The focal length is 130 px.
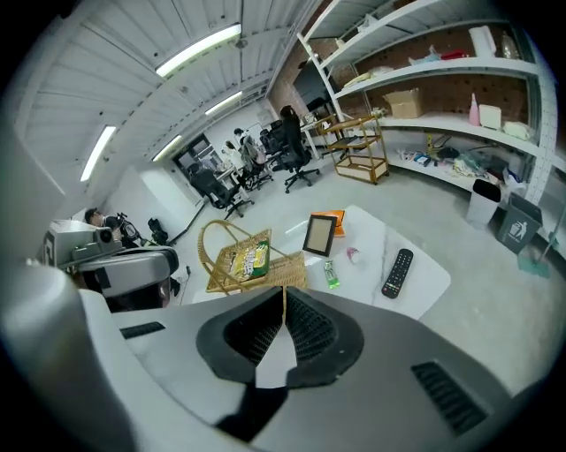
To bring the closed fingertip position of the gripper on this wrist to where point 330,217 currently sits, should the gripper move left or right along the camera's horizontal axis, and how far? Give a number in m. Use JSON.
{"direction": "right", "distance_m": 0.174}

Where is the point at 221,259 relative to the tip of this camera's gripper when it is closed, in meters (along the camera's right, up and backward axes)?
(-0.188, -0.065, -0.272)

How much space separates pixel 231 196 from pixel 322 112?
2307 mm

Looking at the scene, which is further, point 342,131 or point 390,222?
point 342,131

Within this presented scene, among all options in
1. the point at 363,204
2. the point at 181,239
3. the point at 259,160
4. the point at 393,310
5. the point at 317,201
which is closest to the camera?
the point at 393,310

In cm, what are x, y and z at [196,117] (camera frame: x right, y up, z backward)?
(-263.0, 309.4, -294.7)

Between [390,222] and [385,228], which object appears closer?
[385,228]

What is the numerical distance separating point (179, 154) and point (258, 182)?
417.1 centimetres

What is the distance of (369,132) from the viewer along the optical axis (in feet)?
5.39

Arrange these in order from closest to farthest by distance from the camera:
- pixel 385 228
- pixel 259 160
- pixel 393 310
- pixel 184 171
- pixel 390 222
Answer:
pixel 393 310 < pixel 385 228 < pixel 390 222 < pixel 259 160 < pixel 184 171

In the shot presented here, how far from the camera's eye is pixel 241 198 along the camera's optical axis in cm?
285.5

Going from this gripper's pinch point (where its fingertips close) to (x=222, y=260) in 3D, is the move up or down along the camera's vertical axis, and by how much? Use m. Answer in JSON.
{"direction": "down", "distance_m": 0.066}

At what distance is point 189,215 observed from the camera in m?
4.18

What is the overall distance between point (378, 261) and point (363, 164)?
1602 mm

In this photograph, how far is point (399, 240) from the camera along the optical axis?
36.0 centimetres

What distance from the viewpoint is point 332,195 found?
1489 millimetres

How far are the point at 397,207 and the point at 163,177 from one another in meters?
6.02

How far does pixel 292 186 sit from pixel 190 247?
2.46 meters

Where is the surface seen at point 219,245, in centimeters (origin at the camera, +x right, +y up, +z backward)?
(-100.4, -37.2, -191.5)

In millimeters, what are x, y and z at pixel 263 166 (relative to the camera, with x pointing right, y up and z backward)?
(-488, 1268, -2917)

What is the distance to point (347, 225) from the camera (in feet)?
1.70

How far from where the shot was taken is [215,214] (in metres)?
3.38

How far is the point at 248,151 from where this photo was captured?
254.1 centimetres

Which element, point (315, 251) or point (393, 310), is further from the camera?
point (315, 251)

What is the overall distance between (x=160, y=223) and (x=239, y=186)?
3241mm

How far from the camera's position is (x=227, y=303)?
0.08m

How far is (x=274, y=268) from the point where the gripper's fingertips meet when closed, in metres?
0.42
